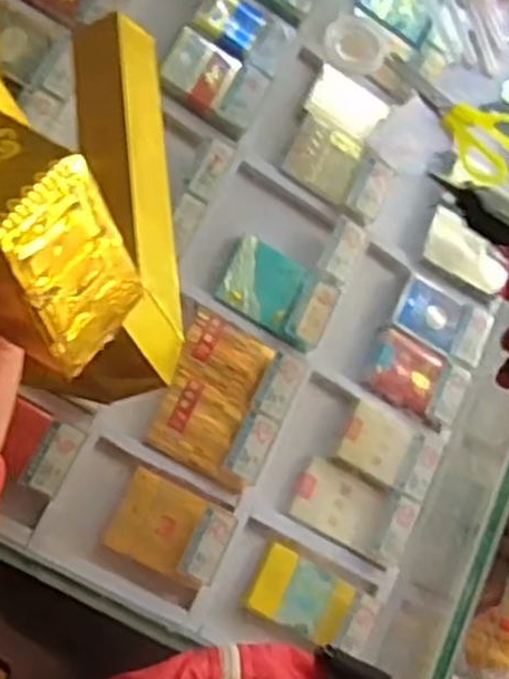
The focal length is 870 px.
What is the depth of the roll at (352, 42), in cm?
66.5
